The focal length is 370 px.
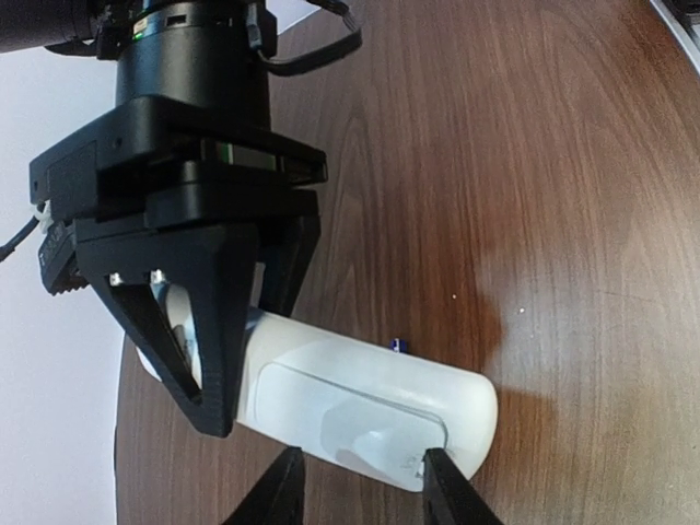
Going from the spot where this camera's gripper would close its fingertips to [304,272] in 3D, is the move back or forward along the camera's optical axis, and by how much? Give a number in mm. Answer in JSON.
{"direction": "forward", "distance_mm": 46}

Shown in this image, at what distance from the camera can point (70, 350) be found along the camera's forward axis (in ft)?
1.426

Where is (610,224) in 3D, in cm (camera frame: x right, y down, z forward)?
(14.0, -2.7, 17.2)

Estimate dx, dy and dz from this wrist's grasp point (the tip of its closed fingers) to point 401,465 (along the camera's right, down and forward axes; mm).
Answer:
(12, 5, 7)

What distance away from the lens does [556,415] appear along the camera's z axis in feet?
0.536

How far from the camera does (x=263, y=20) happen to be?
0.323ft

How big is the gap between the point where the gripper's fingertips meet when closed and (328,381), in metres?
0.027

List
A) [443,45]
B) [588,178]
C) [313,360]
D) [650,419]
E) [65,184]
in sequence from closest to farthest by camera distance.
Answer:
[65,184]
[313,360]
[650,419]
[588,178]
[443,45]

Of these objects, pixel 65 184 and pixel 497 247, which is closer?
pixel 65 184

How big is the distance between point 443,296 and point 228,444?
0.751ft

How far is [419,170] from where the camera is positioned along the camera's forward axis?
0.256 m

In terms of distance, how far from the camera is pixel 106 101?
51.2cm

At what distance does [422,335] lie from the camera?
0.220 m

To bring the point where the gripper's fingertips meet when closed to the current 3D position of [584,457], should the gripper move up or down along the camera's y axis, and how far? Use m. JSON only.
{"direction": "down", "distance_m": 0.041}

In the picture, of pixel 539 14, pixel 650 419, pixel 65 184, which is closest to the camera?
pixel 65 184

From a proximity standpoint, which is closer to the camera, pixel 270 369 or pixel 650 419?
pixel 270 369

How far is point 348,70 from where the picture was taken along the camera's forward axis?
339 millimetres

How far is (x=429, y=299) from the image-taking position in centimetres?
22.4

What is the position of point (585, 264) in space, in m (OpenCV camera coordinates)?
(0.123, -0.005, 0.175)

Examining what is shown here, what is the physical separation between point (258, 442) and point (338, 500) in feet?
0.289

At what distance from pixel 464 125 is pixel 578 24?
134mm

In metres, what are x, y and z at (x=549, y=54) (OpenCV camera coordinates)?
(0.142, -0.164, 0.217)

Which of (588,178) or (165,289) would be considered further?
(588,178)

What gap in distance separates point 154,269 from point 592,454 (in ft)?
0.672

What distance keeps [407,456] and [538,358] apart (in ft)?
0.372

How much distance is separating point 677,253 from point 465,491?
0.175 m

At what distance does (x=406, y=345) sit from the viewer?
22.5 cm
